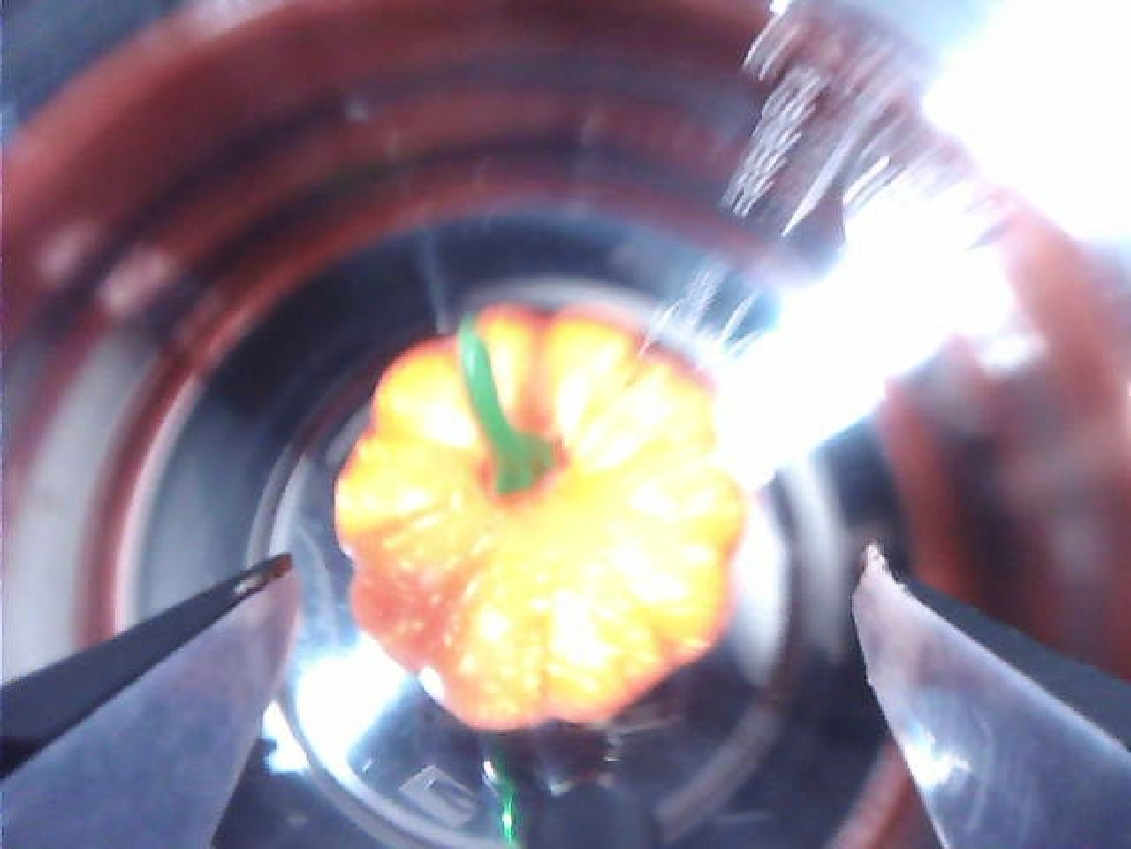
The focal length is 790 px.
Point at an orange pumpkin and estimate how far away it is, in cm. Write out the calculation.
Location: (543, 573)
Endpoints: (336, 519), (743, 519)
Apparent size = 743 − 336 = 407 px
Actual size ≈ 7.1 cm
Depth = focal length × actual size / apparent size = 790 × 7.1 / 407 = 13.8 cm
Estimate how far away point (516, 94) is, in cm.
16.7
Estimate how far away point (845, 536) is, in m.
0.20
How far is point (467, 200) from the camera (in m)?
0.19
